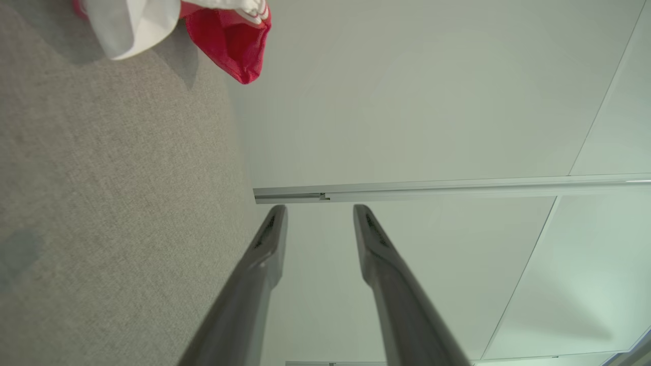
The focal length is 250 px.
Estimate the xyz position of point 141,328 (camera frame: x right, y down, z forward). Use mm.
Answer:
(-129, 94, 168)

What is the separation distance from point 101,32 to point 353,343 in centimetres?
138.3

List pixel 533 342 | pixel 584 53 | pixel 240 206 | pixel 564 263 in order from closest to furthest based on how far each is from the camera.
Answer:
pixel 240 206
pixel 584 53
pixel 564 263
pixel 533 342

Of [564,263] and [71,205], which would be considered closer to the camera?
[71,205]

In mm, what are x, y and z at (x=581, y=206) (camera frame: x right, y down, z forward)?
(876, 41, 811)

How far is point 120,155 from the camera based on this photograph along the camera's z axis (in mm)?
158

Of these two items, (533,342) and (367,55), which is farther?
(533,342)

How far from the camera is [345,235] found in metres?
0.884

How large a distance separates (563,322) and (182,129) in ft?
5.599

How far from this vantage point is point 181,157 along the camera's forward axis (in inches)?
8.86

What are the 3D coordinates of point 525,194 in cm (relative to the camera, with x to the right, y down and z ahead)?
(65.4, 0.1, 79.5)

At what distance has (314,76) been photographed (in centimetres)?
62.7

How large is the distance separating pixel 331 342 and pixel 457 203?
0.891 meters

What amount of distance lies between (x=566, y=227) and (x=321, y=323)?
1.043 metres

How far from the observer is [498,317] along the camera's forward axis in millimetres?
1102

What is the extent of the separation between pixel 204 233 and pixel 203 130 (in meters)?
0.112

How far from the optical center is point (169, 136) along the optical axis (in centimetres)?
21.0

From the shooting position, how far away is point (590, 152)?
708 mm

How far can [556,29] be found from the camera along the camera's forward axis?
0.557 meters

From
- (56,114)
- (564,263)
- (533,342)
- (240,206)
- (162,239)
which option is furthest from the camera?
(533,342)

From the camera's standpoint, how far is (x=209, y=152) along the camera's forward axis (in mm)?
280

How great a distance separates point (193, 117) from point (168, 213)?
106 mm
